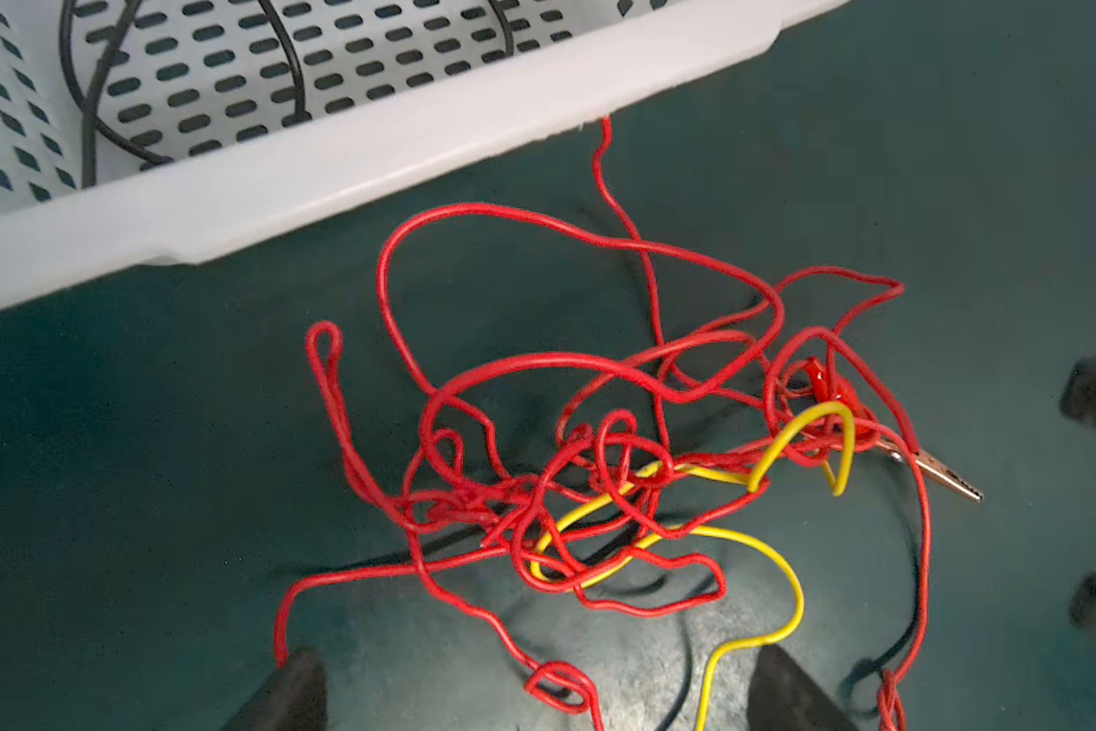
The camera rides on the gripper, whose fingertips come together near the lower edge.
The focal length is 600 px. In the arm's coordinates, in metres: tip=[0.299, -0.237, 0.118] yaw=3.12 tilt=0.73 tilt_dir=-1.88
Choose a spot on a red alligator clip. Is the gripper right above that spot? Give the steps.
Red alligator clip: at (945, 477)
Going straight down, the gripper lands at: (451, 595)
Error right in the image ~ 0.209 m
Error up in the image ~ 0.035 m
Image right, in the arm's axes = (cos(yaw), sin(yaw)) = (cos(3.12), sin(3.12)) = (-1.000, 0.022)
Image up, in the arm's axes = (-sin(yaw), cos(yaw)) = (-0.022, -1.000)
Move = error right * image right + error up * image up = 0.209 * (-1.000, 0.022) + 0.035 * (-0.022, -1.000) = (-0.210, -0.030) m
New position = tip + move = (0.299, -0.237) + (-0.210, -0.030) = (0.089, -0.267) m
Length of the move = sqrt((-0.210)**2 + (-0.030)**2) = 0.212 m
Lined up (within 0.02 m)? 0.212 >= 0.02, so no
